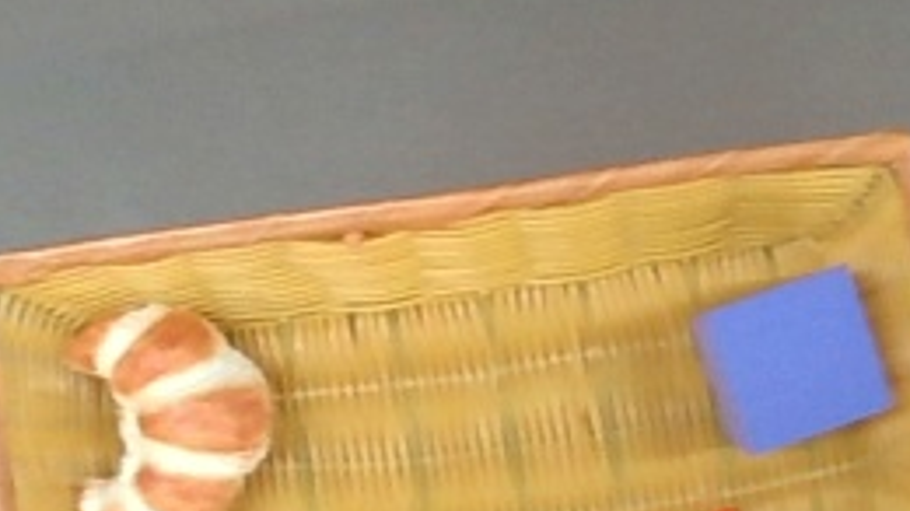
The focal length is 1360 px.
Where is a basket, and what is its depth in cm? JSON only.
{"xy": [498, 425], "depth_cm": 60.2}
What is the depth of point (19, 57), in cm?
59.8
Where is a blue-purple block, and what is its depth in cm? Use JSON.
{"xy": [792, 358], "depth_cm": 54.2}
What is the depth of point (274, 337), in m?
0.598
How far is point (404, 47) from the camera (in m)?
0.603
